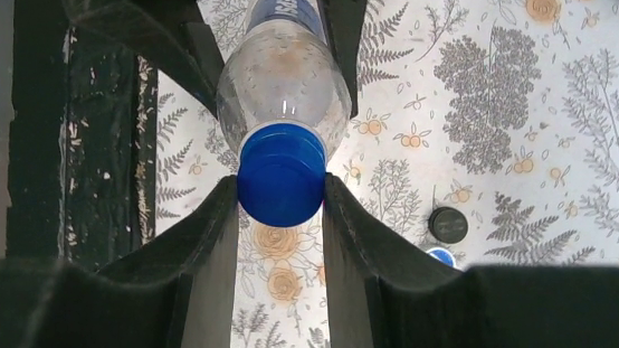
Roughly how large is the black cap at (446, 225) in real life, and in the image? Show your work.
Actual size ≈ 3.1 cm
Edges: (428, 225), (467, 225)
Size in pixels = 467 - 428 = 39 px
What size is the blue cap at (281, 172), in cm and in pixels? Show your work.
Actual size ≈ 3.5 cm
Edges: (281, 123), (281, 226)
Size in pixels = 226 - 123 = 103 px
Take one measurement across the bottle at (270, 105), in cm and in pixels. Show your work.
Actual size ≈ 5.6 cm
Edges: (218, 119), (346, 86)
Size in pixels = √((346 - 218)² + (119 - 86)²) = 132 px
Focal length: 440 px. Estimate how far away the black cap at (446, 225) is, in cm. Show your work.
Distance = focal length × actual size / size in pixels = 440 × 3.1 / 39 = 35.0 cm
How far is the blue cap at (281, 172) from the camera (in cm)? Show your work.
Distance = focal length × actual size / size in pixels = 440 × 3.5 / 103 = 15.0 cm
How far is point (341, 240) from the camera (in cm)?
9.3
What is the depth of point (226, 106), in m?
0.185
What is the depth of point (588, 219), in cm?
36.3
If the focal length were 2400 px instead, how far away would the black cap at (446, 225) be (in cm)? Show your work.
Distance = focal length × actual size / size in pixels = 2400 × 3.1 / 39 = 190.8 cm
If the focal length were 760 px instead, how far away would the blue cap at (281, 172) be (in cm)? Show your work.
Distance = focal length × actual size / size in pixels = 760 × 3.5 / 103 = 25.8 cm
